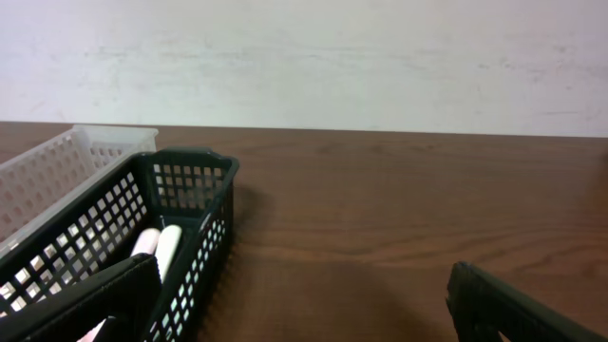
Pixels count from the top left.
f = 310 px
After going 5 inches forward, am I still short of the basket at 167,188?
Answer:
yes
Which direction, left or right, aligns the end effector with the basket at 167,188?
Answer:
left
